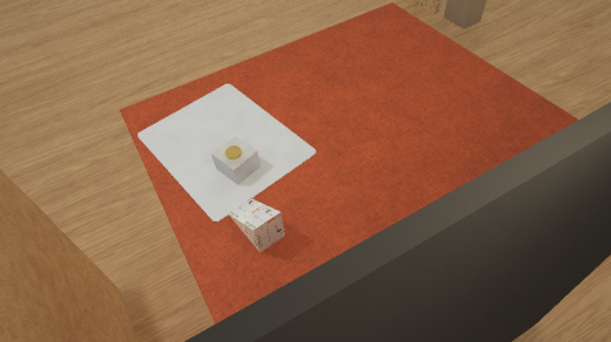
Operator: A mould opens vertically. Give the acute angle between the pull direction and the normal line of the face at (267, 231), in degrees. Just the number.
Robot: 89
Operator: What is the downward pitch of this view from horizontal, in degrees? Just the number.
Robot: 49
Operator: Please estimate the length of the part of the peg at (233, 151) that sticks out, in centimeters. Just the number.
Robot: 0.6
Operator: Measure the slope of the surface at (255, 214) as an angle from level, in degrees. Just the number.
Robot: 34
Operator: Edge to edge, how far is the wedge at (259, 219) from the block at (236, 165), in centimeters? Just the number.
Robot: 5.0
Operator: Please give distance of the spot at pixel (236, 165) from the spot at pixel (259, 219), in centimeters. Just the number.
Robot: 16.1
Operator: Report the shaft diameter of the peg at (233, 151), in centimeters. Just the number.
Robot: 3.5
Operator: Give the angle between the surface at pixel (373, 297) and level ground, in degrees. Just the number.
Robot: 90
